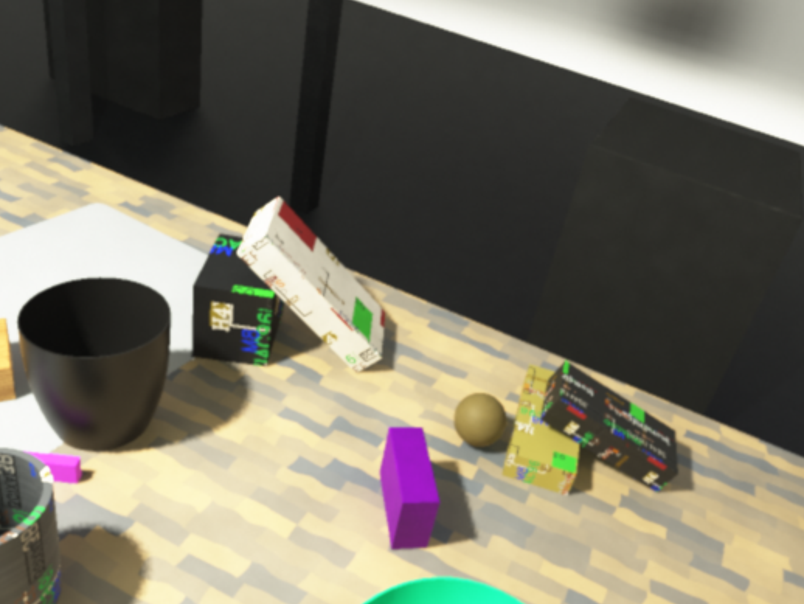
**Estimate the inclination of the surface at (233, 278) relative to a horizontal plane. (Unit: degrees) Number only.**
0

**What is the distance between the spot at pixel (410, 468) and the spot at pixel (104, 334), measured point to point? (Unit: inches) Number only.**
9.9

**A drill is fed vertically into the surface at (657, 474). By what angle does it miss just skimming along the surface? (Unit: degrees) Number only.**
0

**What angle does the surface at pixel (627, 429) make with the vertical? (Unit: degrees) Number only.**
71

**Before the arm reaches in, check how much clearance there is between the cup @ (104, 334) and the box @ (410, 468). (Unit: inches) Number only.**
6.3

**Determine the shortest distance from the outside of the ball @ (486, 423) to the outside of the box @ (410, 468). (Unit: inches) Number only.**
1.8

